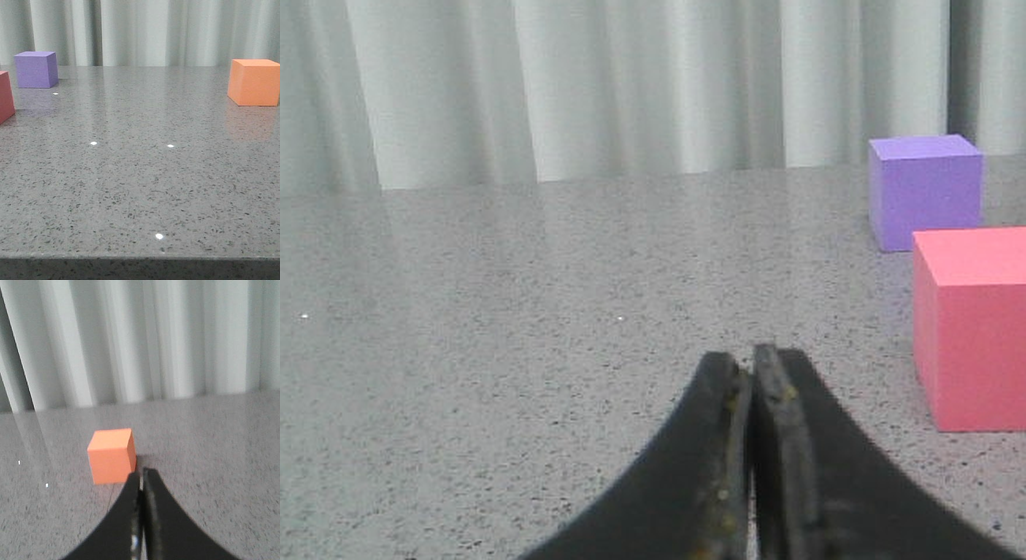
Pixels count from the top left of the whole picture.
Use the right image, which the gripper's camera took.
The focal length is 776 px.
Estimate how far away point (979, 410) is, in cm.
29.3
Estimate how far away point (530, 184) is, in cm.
71.9
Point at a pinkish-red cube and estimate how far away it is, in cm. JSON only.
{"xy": [1009, 329], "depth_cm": 28.1}
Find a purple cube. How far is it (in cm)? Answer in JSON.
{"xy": [925, 191], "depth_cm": 47.4}
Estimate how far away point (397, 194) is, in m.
0.71
